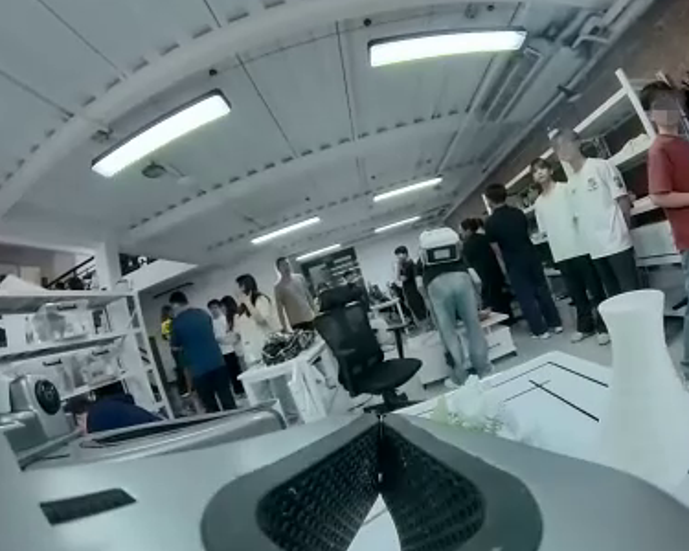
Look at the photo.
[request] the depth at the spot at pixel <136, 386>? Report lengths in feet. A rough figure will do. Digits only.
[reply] 10
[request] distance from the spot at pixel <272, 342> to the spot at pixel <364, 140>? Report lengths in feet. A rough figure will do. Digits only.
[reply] 9
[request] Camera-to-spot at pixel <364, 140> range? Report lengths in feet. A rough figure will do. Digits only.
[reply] 11
